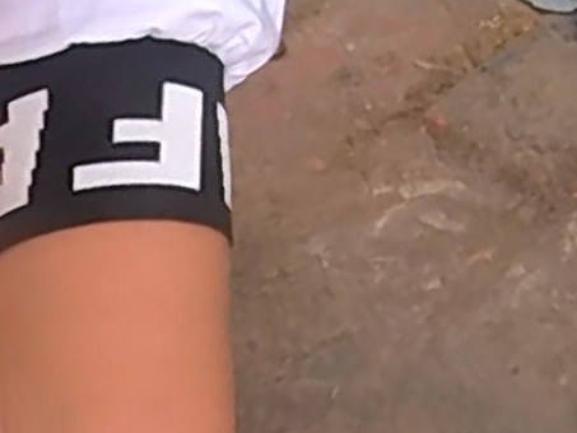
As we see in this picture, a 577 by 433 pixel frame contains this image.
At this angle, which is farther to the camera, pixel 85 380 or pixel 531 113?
pixel 531 113

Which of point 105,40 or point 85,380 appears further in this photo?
point 105,40

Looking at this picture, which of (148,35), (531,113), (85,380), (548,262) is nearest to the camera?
(85,380)

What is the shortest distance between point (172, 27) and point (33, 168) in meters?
0.053

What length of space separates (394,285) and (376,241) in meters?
0.035

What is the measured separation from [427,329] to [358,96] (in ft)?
0.675

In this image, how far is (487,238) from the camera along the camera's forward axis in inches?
23.30

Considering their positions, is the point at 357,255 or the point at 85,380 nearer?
the point at 85,380

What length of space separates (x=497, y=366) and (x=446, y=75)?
0.249 meters

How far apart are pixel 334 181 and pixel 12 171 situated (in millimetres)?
381

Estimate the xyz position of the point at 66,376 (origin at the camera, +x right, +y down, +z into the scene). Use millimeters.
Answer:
(-53, 38, 246)

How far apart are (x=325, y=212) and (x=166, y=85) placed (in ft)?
1.154

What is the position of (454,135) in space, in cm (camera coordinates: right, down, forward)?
(11.5, -5.6, 65.6)

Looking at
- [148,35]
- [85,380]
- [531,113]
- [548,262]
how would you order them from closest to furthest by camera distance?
[85,380], [148,35], [548,262], [531,113]

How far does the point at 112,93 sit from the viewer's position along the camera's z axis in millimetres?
269

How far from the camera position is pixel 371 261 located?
58.4cm

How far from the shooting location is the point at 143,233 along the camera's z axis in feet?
0.840

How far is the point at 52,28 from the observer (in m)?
0.269

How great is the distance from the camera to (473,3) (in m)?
0.753

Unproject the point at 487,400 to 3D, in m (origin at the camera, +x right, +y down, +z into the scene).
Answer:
(0.108, 0.100, 0.519)

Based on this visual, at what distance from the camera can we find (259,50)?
0.986 ft

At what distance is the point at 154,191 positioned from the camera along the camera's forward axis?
263 mm

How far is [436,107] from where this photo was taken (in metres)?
0.676
